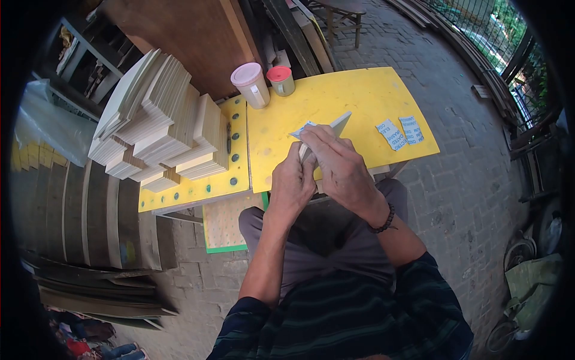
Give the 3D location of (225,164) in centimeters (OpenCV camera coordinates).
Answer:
(-21.2, -5.4, 55.4)

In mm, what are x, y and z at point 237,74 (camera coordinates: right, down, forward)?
(-172, -333, 488)

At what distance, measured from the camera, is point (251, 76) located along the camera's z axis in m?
0.471

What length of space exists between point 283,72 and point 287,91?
7.0 cm

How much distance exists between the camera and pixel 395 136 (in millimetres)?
482

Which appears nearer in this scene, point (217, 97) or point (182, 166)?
point (182, 166)

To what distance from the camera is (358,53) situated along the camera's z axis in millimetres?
1282

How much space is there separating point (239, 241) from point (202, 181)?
404 mm

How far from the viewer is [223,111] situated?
0.644m

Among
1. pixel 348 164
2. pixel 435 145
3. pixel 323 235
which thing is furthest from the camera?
pixel 323 235

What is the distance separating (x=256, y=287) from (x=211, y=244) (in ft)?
2.252

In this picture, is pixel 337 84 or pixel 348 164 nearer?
pixel 348 164

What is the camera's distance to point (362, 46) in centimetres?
130.7

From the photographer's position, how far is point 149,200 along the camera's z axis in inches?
23.44

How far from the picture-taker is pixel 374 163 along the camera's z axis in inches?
18.81

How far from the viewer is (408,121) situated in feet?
1.592

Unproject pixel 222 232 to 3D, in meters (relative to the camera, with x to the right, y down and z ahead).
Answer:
(-0.361, 0.265, 0.873)

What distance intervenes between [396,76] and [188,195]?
2.907ft

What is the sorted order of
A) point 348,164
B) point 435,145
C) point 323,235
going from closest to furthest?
1. point 348,164
2. point 435,145
3. point 323,235

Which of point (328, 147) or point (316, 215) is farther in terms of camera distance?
point (316, 215)

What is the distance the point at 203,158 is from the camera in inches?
19.26

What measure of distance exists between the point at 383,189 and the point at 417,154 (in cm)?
16.0

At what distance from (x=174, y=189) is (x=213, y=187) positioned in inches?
7.39
